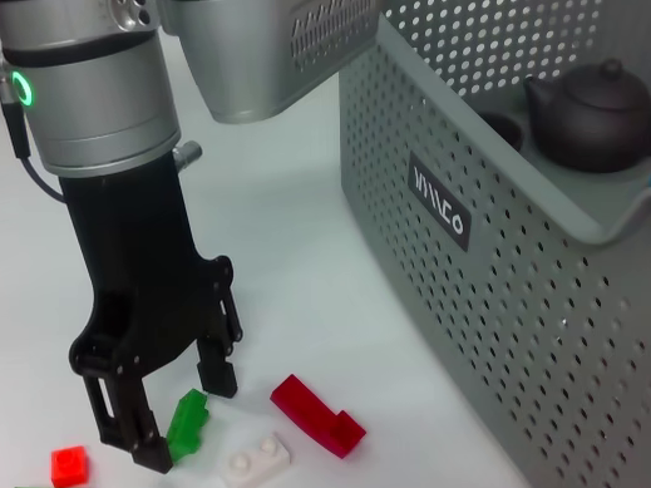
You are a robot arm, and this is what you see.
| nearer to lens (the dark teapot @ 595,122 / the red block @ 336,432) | The red block |
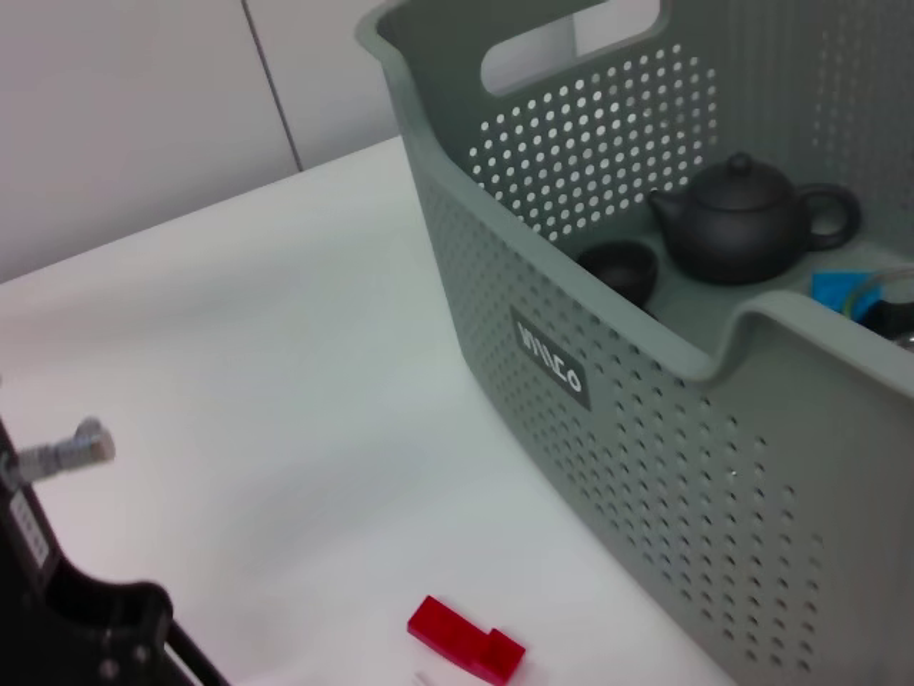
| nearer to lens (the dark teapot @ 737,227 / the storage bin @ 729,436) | The storage bin |
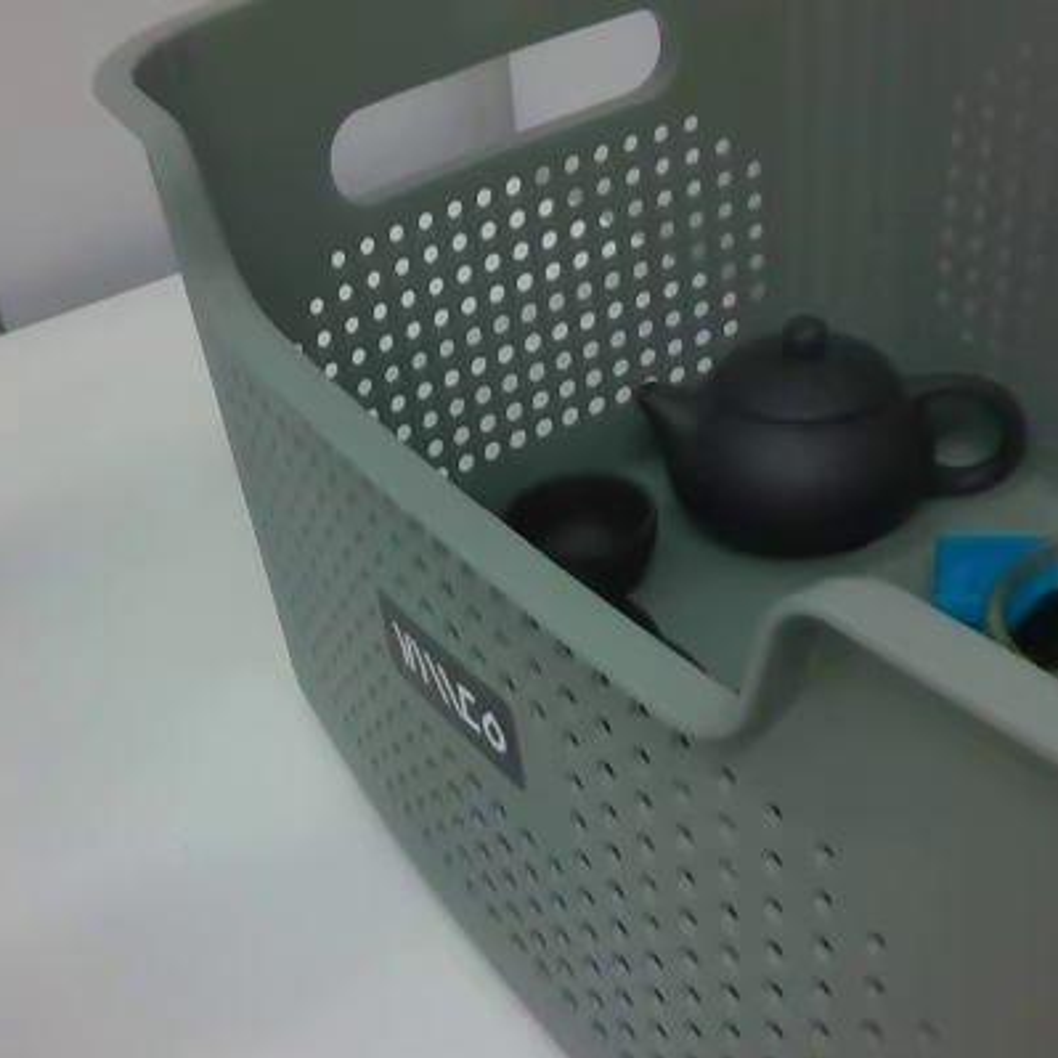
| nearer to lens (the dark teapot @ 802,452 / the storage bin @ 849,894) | The storage bin |
